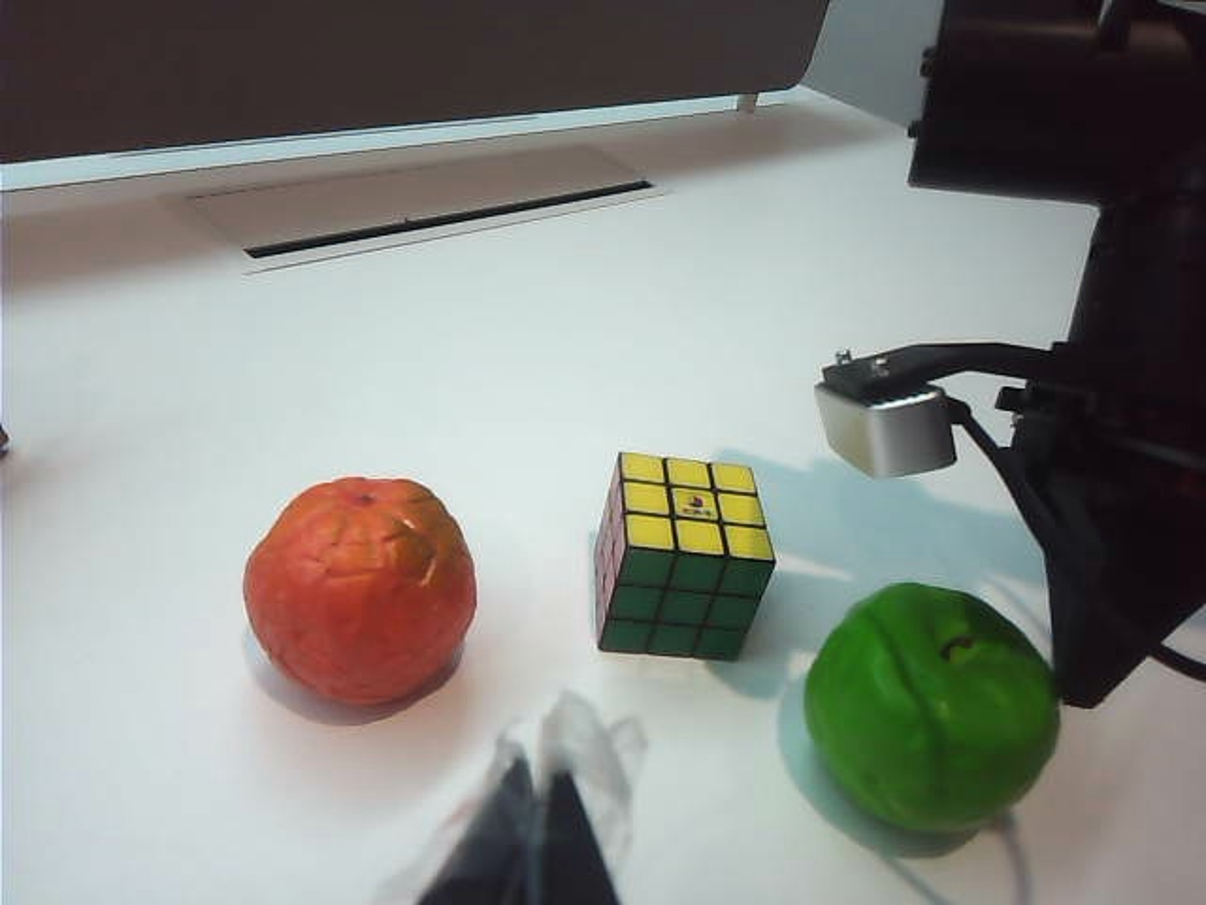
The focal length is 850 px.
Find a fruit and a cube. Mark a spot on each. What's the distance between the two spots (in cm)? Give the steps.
Fruit: at (358, 583), depth ≈ 26.0 cm
Cube: at (684, 555), depth ≈ 31.0 cm
Offset in the image plane ≈ 10.3 cm
Depth offset = 31.0 - 26.0 = 5.0 cm
Straight-line distance = √(offset in the image plane² + depth offset²) = √(10.3² + 5.0²) = 11.4 cm
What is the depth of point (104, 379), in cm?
40.9
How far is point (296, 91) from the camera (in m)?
0.62
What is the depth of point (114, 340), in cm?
43.5
